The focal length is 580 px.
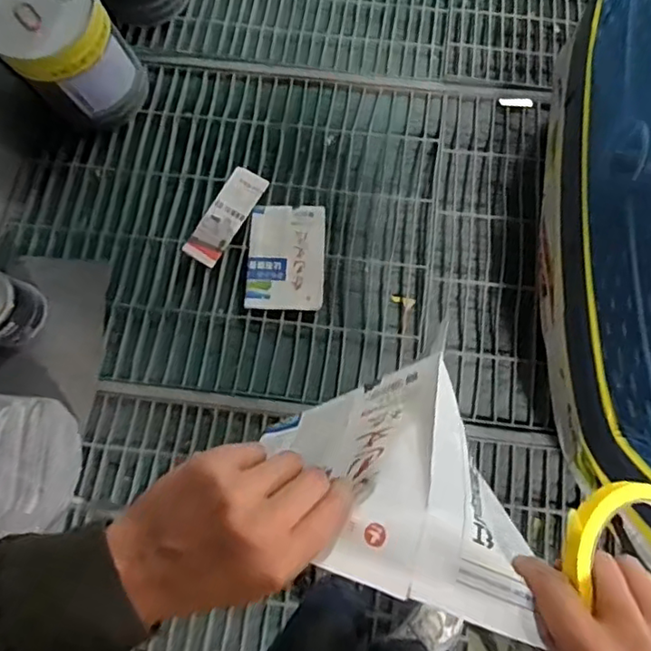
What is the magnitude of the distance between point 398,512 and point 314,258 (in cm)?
119.0

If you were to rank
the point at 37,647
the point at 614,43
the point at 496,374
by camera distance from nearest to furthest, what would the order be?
the point at 37,647 → the point at 614,43 → the point at 496,374

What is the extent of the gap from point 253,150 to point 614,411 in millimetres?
1153

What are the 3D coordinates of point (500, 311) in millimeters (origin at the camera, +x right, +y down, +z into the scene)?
(451, -40, 1440)

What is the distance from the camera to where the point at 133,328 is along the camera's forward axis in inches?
60.67

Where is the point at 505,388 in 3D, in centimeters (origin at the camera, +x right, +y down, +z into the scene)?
(44.2, 14.7, 139.7)

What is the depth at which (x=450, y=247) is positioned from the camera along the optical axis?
5.031 feet

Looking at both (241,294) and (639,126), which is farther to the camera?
(241,294)

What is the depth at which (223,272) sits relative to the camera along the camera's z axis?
5.098 ft

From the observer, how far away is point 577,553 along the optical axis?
0.327 m

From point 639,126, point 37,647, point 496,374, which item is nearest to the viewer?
point 37,647

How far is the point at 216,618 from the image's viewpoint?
4.515 ft

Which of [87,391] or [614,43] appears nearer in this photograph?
[614,43]

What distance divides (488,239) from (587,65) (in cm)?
56.7

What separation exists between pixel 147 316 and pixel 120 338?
0.082m

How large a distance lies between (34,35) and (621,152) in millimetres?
1297

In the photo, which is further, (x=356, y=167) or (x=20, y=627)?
(x=356, y=167)

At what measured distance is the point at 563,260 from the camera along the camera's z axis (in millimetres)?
1048

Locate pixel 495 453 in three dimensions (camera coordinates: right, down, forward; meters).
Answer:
(0.404, 0.294, 1.374)

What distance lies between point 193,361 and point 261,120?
69.2cm

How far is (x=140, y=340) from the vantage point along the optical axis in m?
1.533

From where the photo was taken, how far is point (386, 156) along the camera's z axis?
157.2cm

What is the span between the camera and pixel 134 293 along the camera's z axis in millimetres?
1568
